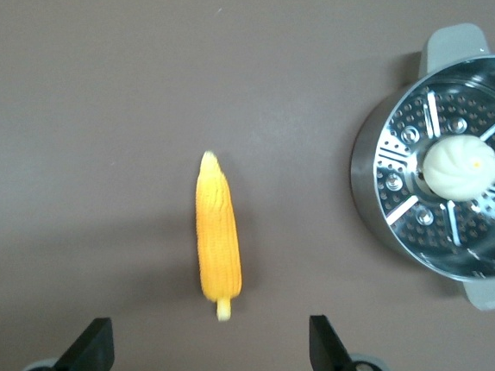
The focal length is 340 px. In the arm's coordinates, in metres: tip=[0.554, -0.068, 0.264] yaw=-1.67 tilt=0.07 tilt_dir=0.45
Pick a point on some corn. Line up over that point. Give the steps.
Corn: pixel (216, 223)
Spot straight below the gripper: (229, 238)
Offset right in the image ≈ -0.016 m
Offset up in the image ≈ 0.019 m
Image right, in the arm's axes = (cos(yaw), sin(yaw)) = (cos(-1.67), sin(-1.67)) = (-0.099, -0.995)
Image up, in the arm's axes = (-sin(yaw), cos(yaw)) = (0.995, -0.099)
Move = offset right * image right + offset up * image up = -0.016 * (-0.099, -0.995) + 0.019 * (0.995, -0.099) = (0.020, 0.014) m
Goal = tip + move = (0.554, -0.068) + (0.020, 0.014) = (0.574, -0.054) m
Length of the move = sqrt(0.020^2 + 0.014^2) = 0.024 m
Lined up before the move (within 0.02 m)? 0.024 >= 0.02, so no
